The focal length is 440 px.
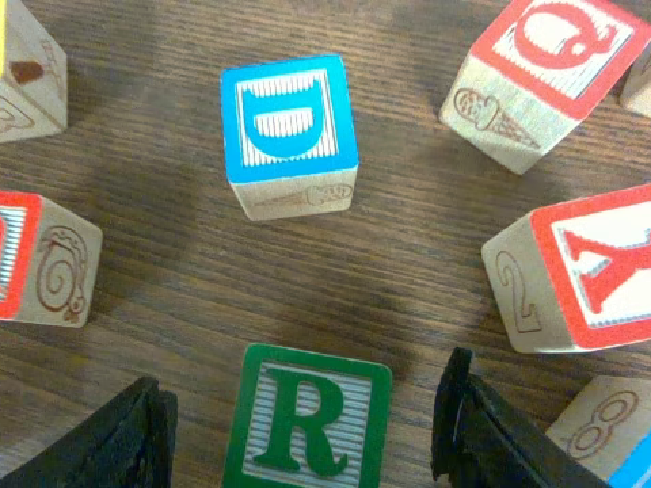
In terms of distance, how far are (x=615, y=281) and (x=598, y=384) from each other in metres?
0.034

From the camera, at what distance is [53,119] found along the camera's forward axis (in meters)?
0.129

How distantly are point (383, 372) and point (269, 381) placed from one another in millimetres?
23

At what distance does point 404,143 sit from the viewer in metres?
0.135

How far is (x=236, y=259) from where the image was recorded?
12.6 centimetres

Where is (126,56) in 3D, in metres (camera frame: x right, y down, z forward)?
(-0.068, -0.064, 0.142)

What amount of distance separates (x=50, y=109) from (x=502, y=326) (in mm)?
146

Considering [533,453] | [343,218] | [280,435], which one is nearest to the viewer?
[533,453]

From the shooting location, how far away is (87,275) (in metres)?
0.119

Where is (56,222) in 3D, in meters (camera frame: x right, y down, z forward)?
(-0.067, -0.005, 0.103)

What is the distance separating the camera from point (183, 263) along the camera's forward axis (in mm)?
125

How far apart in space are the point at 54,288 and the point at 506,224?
122 mm

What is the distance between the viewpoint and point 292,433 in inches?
3.39

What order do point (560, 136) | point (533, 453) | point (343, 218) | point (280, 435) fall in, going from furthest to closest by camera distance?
point (343, 218) > point (560, 136) > point (280, 435) > point (533, 453)

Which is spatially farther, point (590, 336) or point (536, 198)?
point (536, 198)

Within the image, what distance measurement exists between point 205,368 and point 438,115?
0.100 meters

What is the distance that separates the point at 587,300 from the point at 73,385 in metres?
0.128

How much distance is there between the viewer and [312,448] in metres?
0.085

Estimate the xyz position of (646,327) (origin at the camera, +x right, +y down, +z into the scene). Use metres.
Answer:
(0.062, 0.016, 0.092)

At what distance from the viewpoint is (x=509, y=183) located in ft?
0.432

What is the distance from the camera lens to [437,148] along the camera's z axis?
134mm

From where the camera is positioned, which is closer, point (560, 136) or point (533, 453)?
point (533, 453)
